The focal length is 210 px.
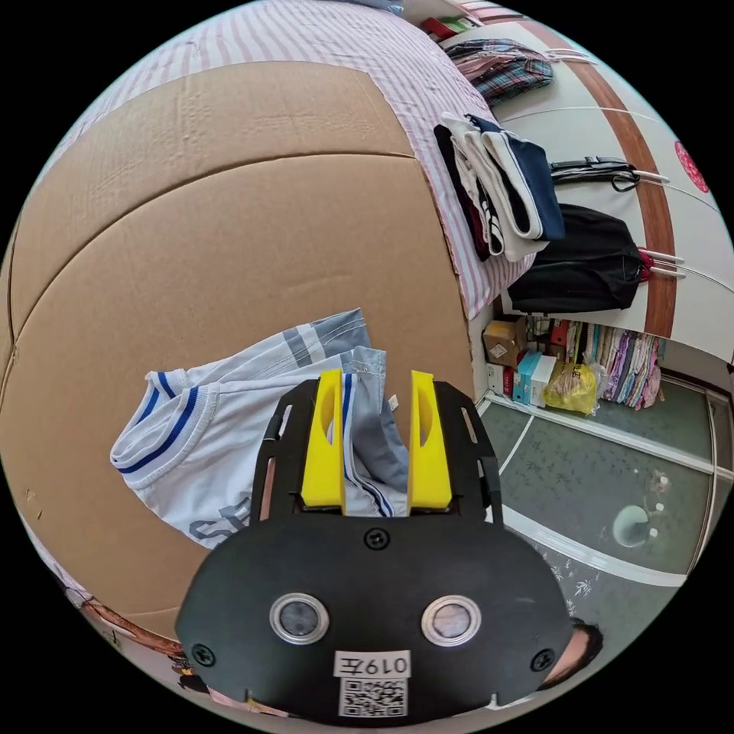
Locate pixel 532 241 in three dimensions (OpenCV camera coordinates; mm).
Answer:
(462, -368, 442)

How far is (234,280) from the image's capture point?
0.23 meters

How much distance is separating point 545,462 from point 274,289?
2394mm

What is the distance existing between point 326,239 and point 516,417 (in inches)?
104.60

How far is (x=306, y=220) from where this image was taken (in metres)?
0.26

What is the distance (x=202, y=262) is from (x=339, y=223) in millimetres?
211

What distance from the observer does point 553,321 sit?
72.53 inches

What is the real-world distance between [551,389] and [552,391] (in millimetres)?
25

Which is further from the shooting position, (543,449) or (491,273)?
(543,449)

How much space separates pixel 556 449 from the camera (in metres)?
1.55

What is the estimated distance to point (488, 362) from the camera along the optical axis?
240.5cm

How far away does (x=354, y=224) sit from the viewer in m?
0.31

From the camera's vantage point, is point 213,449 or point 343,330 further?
point 343,330

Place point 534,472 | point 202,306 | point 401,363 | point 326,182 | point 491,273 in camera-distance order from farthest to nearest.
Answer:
point 534,472 → point 491,273 → point 401,363 → point 326,182 → point 202,306

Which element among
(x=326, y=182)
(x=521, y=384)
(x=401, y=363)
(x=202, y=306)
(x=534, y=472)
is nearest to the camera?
(x=202, y=306)

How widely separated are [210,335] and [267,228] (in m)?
0.16

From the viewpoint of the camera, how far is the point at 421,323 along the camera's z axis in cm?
42.7

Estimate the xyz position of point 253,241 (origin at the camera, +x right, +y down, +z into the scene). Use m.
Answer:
(-0.157, -0.173, 0.233)

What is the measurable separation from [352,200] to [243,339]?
0.28 metres

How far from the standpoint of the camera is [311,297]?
0.30m

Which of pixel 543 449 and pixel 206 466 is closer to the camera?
pixel 206 466

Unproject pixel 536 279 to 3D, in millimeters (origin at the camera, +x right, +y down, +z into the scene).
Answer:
(1425, -787, 1422)

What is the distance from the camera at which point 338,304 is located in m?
0.32
